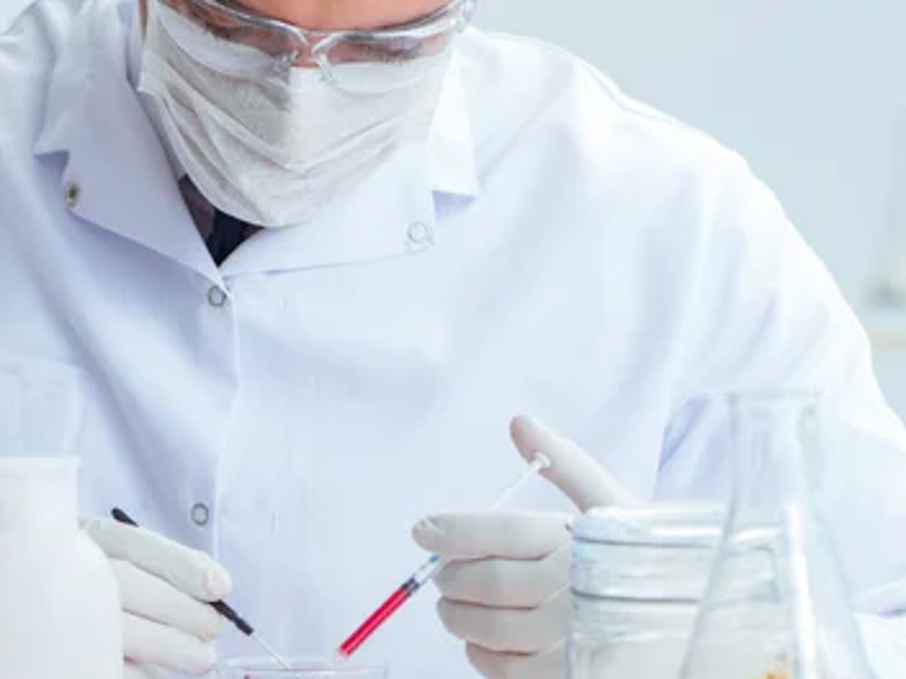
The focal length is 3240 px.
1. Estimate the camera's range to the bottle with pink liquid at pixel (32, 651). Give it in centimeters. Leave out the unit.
125.2
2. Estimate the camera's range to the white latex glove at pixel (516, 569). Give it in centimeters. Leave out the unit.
138.6
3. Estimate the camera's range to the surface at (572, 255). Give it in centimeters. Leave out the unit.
169.4
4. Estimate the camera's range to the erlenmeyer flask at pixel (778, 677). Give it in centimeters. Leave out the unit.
116.5
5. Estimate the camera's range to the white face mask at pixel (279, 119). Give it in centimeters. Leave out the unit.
154.3
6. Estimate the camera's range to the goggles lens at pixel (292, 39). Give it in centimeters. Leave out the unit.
151.4
